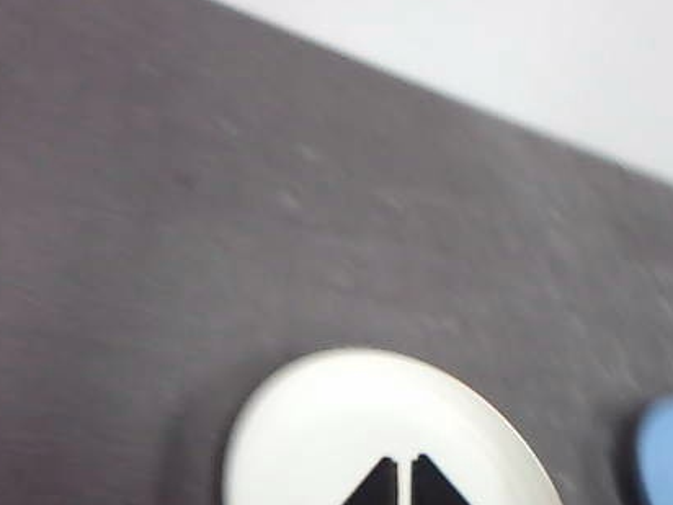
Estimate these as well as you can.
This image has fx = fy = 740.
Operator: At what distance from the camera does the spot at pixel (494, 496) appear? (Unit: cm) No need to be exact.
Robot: 43 cm
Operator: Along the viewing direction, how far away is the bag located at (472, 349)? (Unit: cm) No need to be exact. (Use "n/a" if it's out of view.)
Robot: n/a
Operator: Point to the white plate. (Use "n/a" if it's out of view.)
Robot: (347, 448)
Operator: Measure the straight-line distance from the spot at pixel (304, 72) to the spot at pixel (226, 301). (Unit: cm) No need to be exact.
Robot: 31 cm
